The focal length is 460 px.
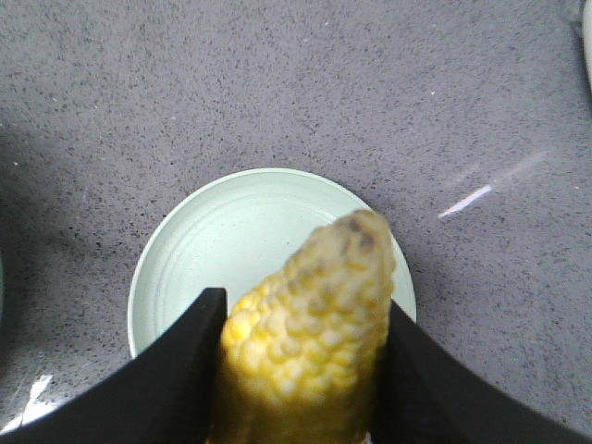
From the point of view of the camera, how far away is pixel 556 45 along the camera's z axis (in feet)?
1.521

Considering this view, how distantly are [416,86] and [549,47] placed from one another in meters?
0.155

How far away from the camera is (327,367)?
88 millimetres

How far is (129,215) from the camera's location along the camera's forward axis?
0.347m

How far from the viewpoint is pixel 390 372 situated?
0.296 ft

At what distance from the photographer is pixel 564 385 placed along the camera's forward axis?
1.214 feet

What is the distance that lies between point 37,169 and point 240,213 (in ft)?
0.511

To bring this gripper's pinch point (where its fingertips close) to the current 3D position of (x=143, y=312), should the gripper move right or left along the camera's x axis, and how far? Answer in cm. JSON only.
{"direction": "left", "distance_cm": 10.4}

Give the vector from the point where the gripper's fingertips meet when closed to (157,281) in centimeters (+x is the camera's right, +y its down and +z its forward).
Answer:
(-9.8, 2.2, 20.0)

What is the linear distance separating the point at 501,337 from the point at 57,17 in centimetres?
44.8

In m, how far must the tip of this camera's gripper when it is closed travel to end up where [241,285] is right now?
0.223

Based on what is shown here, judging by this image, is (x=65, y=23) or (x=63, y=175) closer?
(x=63, y=175)

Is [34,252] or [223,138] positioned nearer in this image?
[34,252]

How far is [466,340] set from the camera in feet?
1.200

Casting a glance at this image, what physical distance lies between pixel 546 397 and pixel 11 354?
0.395 m

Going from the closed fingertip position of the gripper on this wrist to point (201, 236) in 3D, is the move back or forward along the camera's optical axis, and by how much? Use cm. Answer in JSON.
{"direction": "forward", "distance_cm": 21.7}

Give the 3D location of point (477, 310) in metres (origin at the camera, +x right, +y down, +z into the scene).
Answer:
(0.145, 0.084, 0.374)

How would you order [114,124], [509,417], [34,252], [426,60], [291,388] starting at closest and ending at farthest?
[509,417] < [291,388] < [34,252] < [114,124] < [426,60]

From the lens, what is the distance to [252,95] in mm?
390

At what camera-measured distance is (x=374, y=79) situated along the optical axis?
0.415 m

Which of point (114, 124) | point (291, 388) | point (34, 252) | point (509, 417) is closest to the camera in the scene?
point (509, 417)

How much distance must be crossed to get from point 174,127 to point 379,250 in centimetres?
31.2

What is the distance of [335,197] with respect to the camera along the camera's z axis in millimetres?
349

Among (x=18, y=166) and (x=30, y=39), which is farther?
(x=30, y=39)

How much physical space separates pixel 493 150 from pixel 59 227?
0.366 m

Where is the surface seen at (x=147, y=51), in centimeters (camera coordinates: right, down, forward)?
(-12.7, -13.1, 38.6)

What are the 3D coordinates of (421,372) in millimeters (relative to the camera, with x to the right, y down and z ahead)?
(21, 28, 79)
